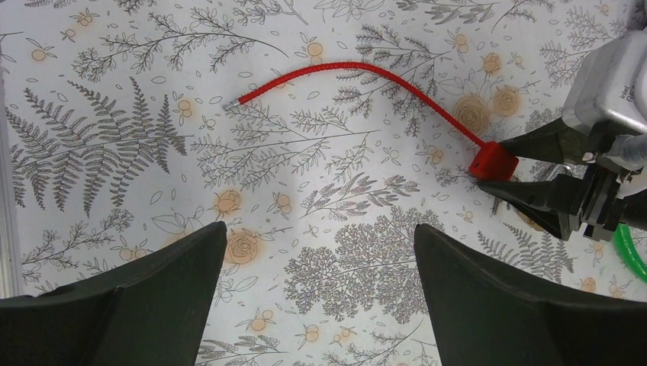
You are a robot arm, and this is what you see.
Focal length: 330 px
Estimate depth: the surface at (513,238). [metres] 0.320 metres.
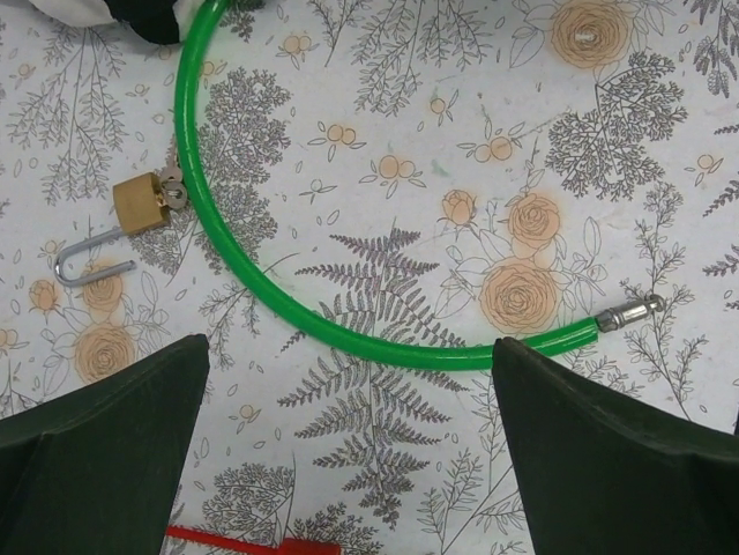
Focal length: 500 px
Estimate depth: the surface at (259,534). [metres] 0.266 metres.
